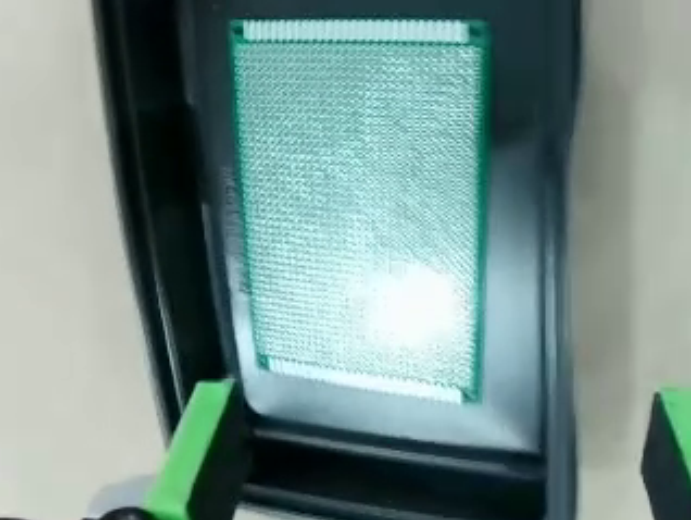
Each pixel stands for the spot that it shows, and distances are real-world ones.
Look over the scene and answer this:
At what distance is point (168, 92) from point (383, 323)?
100 millimetres

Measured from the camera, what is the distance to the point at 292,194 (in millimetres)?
244

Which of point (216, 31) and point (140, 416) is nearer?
point (216, 31)

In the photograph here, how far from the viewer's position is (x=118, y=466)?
337mm

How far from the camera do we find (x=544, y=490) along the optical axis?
9.20 inches

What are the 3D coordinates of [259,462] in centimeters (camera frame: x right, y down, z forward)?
(-3.1, 7.2, 27.1)

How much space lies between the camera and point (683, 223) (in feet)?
0.651

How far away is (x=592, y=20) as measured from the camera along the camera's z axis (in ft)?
0.618

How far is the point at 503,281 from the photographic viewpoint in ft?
0.743

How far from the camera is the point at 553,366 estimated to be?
20.0cm

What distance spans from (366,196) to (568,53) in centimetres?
8.5

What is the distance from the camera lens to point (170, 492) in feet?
0.382

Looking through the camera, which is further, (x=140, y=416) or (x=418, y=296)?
(x=140, y=416)

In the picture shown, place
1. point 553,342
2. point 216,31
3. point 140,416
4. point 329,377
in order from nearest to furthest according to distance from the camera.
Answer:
point 553,342 → point 216,31 → point 329,377 → point 140,416

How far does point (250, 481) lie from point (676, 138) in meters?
0.178

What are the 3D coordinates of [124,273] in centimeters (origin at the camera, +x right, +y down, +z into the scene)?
(-8.4, 0.6, 29.0)

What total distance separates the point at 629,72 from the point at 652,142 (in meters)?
0.020

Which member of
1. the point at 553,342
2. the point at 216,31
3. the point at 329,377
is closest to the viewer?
the point at 553,342

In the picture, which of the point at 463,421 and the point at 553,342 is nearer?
the point at 553,342

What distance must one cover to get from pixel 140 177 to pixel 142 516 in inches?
5.59

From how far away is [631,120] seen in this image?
0.194m

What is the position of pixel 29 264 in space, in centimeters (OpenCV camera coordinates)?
(-13.4, 0.4, 31.3)

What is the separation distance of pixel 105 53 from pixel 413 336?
0.129 m
